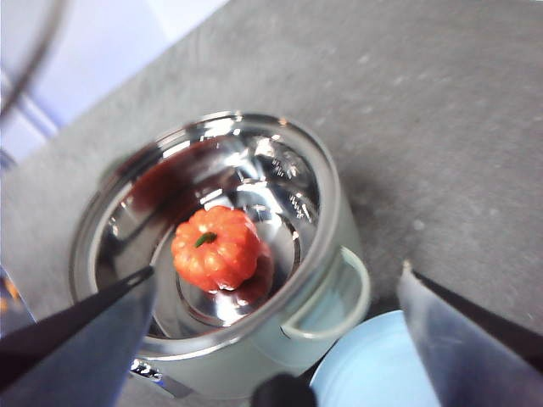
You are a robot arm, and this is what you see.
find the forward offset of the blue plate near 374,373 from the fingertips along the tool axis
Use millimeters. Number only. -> 137
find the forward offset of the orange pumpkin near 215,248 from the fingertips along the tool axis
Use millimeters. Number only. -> 175
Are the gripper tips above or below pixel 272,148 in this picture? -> below
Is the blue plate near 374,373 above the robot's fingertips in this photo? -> no
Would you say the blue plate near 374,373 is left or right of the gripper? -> right
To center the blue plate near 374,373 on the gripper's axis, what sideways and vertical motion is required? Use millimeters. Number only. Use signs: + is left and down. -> (-82, 182)
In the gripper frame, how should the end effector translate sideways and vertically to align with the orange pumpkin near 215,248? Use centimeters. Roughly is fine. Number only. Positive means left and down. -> (5, 8)
